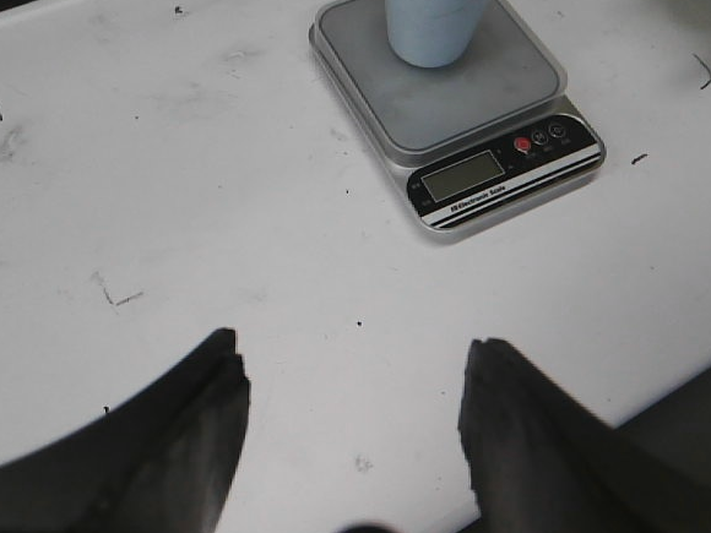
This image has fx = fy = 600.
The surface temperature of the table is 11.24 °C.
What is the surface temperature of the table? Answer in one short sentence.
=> The table's surface temperature is 11.24 °C.
Work out how far the scale at (463, 93) is from the camera's viewpoint. Measure in centimetres. Just the number.
=> 40.6
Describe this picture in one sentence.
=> A gripper with two dark, blurry fingers is over a scuffed white surface, with a light blue cup sitting on a silver electronic scale beyond it.
Distance, the scale at (463, 93) to the cup at (437, 15)? Measure in centimetres. Just the number.
=> 6.3
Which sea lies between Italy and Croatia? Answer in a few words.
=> The Adriatic Sea
please estimate depth for the cup at (437, 15)
Measure in centimetres. Just the number.
=> 36.0
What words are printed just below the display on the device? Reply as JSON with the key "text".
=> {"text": "Electronic Scale"}
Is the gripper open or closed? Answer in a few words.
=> It is open.
